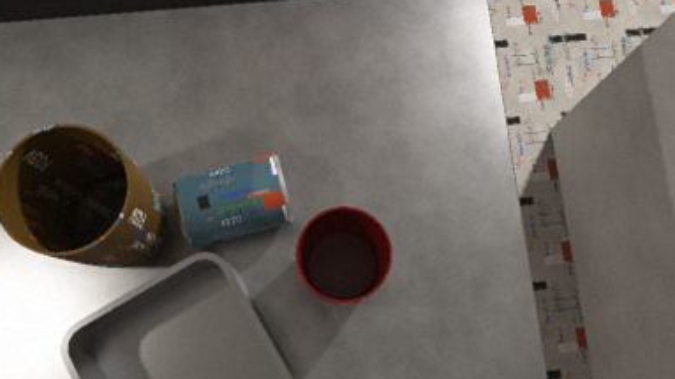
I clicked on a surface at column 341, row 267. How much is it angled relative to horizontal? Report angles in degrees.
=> 0
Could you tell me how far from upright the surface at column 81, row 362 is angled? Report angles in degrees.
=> 1
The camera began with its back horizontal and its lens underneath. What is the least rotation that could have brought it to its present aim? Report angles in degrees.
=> 12
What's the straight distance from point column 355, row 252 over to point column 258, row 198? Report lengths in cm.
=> 13
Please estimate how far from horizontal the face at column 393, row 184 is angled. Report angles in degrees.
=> 0
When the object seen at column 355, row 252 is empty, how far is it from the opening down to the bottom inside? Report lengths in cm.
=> 11
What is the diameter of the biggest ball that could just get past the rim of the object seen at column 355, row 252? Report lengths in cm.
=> 8
